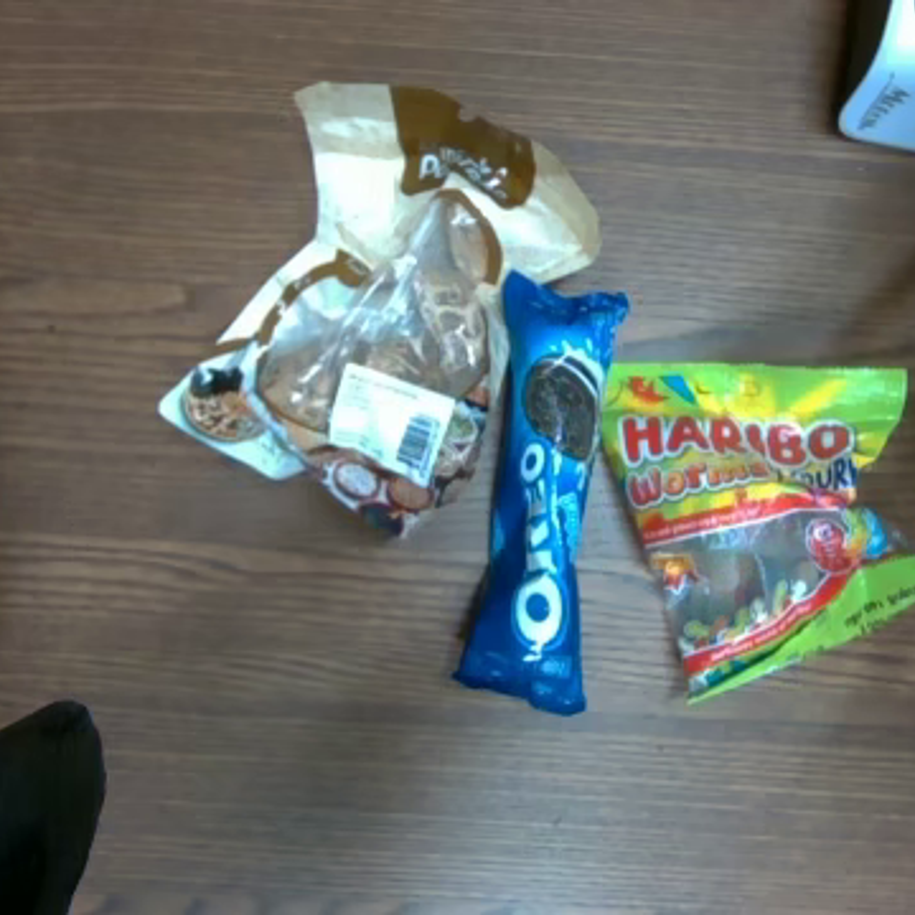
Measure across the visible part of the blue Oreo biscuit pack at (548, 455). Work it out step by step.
Real size ≈ 18.1 cm
Edge pixels: (518, 698), (568, 299)
Apparent size = √((568 − 518)² + (698 − 299)²) = 402 px
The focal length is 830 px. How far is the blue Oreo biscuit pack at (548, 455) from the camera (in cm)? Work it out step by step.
Depth = focal length × real size ÷ apparent size = 830 × 18.1 ÷ 402 = 37.4 cm
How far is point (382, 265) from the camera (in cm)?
37.3
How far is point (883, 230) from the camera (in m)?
0.43
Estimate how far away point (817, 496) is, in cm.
37.6
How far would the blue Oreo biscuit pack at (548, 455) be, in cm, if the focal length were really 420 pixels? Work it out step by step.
Depth = focal length × real size ÷ apparent size = 420 × 18.1 ÷ 402 = 18.9 cm
